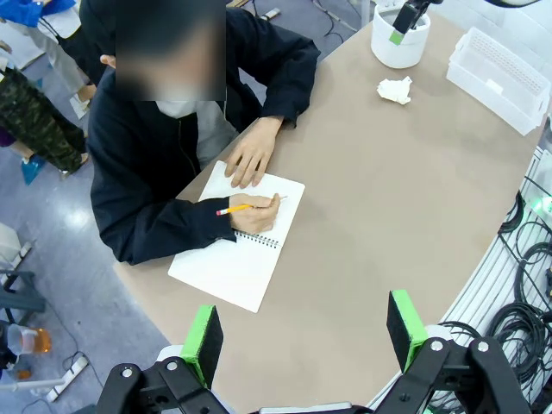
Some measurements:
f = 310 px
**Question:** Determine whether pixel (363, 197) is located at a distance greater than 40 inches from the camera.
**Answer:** no

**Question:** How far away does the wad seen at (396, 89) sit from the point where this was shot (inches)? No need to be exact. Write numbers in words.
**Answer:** twenty-seven inches

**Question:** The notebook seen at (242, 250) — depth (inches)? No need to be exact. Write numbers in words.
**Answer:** twenty-five inches

